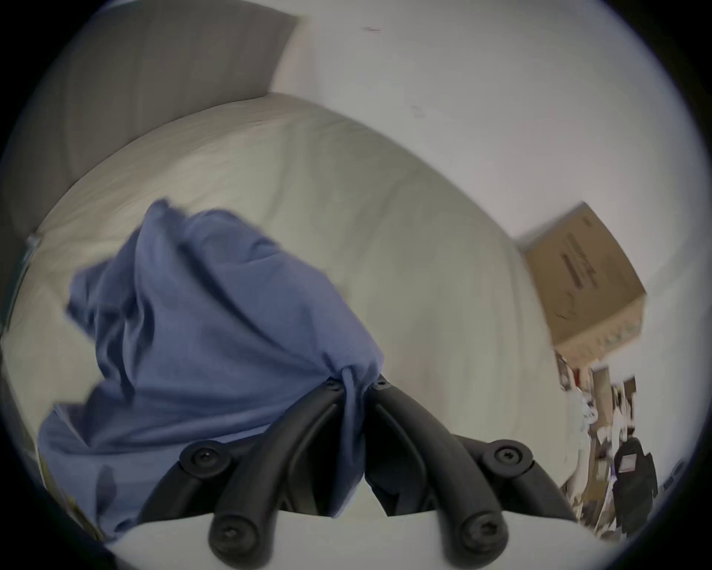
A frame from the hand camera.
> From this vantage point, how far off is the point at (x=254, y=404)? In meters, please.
around 0.146m
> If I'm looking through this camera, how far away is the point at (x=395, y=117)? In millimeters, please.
around 651mm
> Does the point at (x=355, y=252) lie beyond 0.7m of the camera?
nope
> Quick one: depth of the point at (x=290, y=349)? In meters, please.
around 0.174m
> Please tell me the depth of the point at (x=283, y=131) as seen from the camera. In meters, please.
around 0.392m
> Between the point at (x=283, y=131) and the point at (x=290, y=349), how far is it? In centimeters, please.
around 48.7cm
